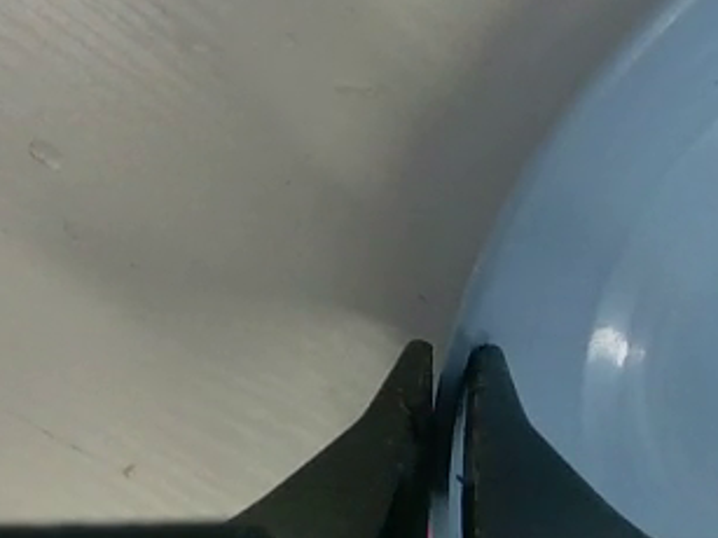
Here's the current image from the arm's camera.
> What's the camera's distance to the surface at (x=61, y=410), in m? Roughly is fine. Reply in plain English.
Looking through the camera, the surface at (x=61, y=410) is about 0.17 meters away.
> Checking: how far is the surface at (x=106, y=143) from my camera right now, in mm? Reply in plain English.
The surface at (x=106, y=143) appears at a camera distance of 143 millimeters.
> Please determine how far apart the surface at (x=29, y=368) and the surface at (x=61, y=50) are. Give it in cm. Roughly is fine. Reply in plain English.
The estimated distance from the surface at (x=61, y=50) to the surface at (x=29, y=368) is 5 centimeters.
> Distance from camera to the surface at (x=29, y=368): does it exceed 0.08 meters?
Yes
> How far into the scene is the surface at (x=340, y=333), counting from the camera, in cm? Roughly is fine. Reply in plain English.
From the lens, the surface at (x=340, y=333) is about 16 centimeters away.
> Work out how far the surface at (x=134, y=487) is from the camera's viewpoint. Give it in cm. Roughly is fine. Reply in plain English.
The estimated depth of the surface at (x=134, y=487) from the camera is 17 centimeters.
